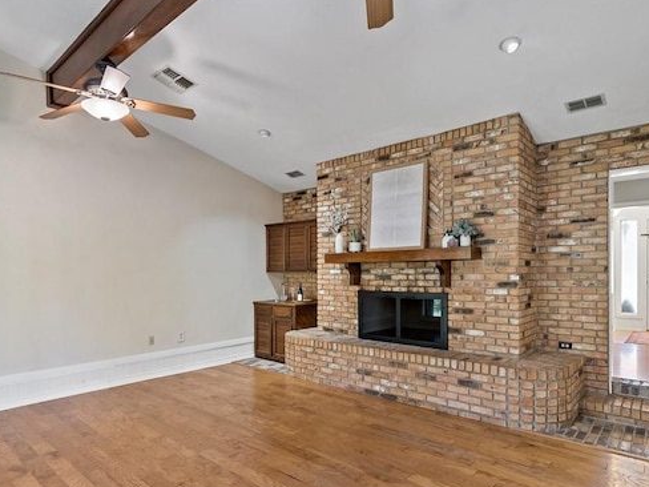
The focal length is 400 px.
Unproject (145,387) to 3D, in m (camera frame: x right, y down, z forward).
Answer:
(-2.08, 1.68, 4.66)

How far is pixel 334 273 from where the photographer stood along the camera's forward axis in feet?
17.2

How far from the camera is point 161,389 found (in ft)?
15.1

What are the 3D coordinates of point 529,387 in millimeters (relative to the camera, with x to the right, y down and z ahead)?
(1703, 1197, 3308)

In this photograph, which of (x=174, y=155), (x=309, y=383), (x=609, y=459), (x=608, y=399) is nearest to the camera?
(x=609, y=459)

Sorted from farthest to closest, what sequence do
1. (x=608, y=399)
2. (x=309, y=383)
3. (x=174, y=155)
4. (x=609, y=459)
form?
(x=174, y=155)
(x=309, y=383)
(x=608, y=399)
(x=609, y=459)

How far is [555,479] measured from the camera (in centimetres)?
250

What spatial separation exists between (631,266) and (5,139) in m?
9.76

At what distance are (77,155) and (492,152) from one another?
4.54 metres

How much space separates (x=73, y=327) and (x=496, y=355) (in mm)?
4531

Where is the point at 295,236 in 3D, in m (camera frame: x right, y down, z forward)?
(-0.45, -0.11, 6.37)

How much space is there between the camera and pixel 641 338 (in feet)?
21.2

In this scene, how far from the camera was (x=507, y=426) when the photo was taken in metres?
3.35

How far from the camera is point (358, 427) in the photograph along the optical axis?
3372 mm

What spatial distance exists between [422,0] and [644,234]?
7.10 meters

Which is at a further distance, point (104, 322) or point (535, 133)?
point (104, 322)

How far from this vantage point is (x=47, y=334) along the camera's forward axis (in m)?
4.36

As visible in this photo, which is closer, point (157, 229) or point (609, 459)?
point (609, 459)

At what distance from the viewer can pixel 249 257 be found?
6469mm

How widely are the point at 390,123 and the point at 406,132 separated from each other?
0.81 ft

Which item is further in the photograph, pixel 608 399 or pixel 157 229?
pixel 157 229

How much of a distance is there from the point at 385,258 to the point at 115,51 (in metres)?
3.13

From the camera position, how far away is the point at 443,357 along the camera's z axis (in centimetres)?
380
